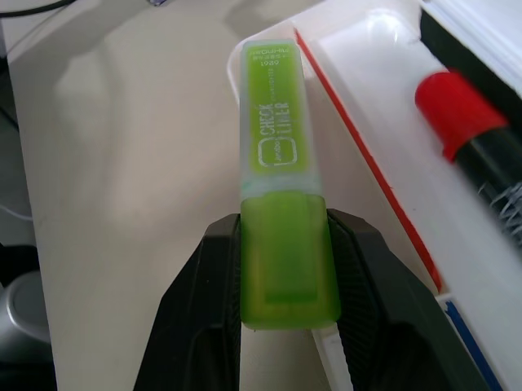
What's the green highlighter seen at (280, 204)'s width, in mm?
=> The breadth of the green highlighter seen at (280, 204) is about 23 millimetres.
